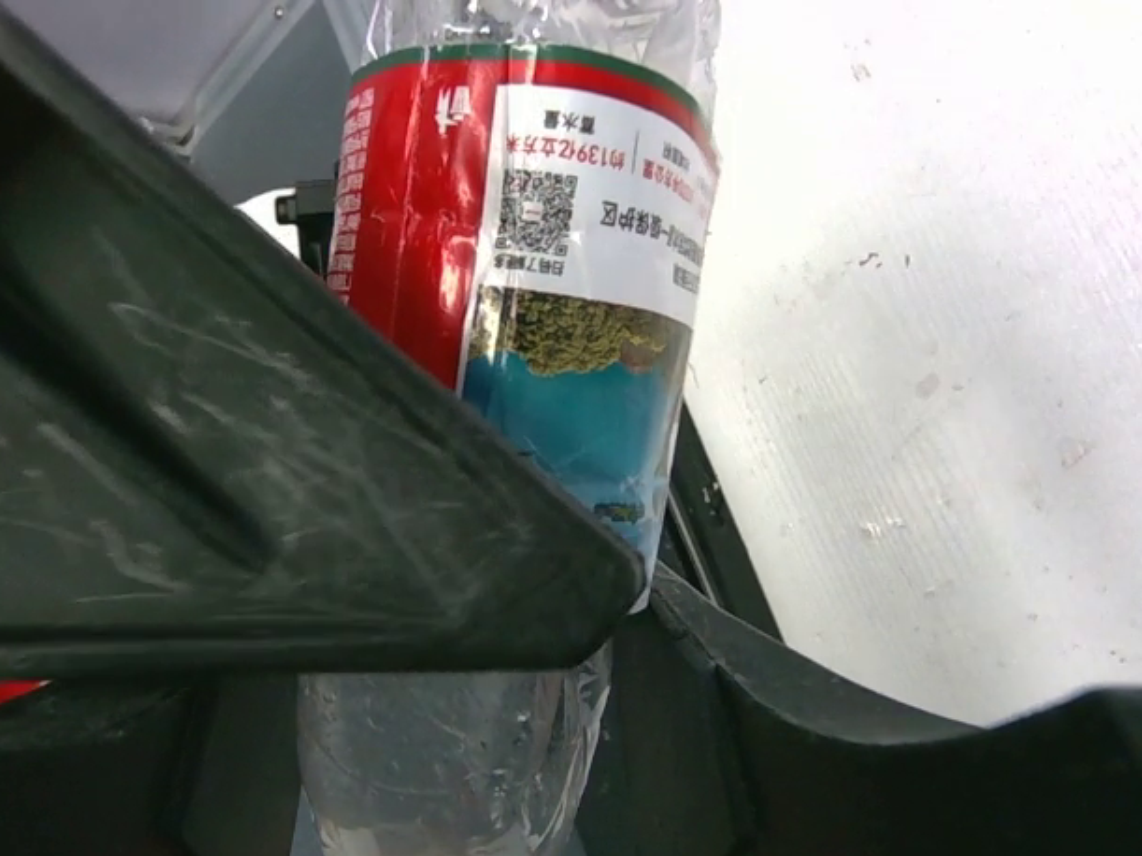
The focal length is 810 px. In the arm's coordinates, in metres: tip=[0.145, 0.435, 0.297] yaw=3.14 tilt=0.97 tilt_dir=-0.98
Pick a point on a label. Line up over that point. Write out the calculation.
Label: pixel (529, 159)
Going straight down, the gripper lands at: (867, 432)
Error right in the picture ≈ 0.031 m, after correcting for the viewing angle (in raw pixels, the point is left of the landing spot)
Error up in the picture ≈ 0.060 m
Picture right, in the arm's axes = (cos(yaw), sin(yaw)) = (cos(3.14), sin(3.14)) = (-1.000, 0.002)
Picture up, in the arm's axes = (-sin(yaw), cos(yaw)) = (-0.002, -1.000)
Move = error right * picture right + error up * picture up = 0.031 * (-1.000, 0.002) + 0.060 * (-0.002, -1.000) = (-0.031, -0.060) m
New position = tip + move = (0.145, 0.435) + (-0.031, -0.060) = (0.114, 0.375) m
Length of the move = sqrt((-0.031)^2 + (-0.060)^2) = 0.068 m
Lined up before moving (within 0.02 m)? 0.068 >= 0.02, so no
